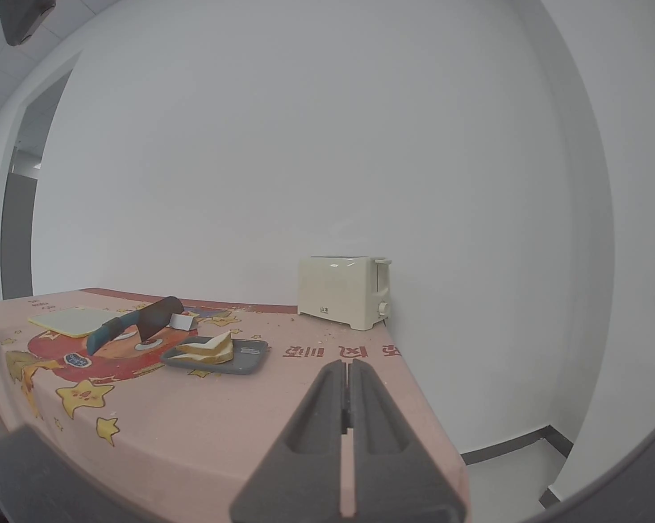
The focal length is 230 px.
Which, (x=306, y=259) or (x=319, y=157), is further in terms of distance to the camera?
(x=319, y=157)

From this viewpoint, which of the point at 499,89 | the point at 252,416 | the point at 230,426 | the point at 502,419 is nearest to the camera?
the point at 230,426

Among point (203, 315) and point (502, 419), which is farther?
point (502, 419)

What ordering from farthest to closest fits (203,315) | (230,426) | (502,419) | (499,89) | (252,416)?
1. (502,419)
2. (499,89)
3. (203,315)
4. (252,416)
5. (230,426)

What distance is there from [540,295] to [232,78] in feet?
4.89

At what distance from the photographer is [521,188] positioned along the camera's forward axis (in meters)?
0.66

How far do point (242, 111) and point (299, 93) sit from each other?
0.727 ft

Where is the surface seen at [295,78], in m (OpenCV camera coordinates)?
(-0.134, -0.677, 0.713)

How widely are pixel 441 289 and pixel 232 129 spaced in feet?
3.04

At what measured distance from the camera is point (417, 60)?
0.67 meters

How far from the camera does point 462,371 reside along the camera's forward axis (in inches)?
28.10

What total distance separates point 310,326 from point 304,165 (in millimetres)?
506

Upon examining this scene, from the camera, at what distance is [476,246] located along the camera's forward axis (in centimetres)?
69.2

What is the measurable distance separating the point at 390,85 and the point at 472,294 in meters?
0.81

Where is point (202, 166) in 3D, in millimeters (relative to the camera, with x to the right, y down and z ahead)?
(-462, -340, 755)

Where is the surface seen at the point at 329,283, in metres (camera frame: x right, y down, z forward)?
(0.004, 0.053, 0.565)

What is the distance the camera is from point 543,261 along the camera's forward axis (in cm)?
66.3

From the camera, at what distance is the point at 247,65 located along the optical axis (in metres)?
0.73

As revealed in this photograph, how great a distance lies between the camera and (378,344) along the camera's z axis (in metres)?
0.43

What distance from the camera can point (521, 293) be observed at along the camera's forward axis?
682 millimetres

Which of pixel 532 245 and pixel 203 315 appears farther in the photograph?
pixel 532 245

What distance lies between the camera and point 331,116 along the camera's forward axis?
2.336ft

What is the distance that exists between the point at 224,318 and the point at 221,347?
250mm
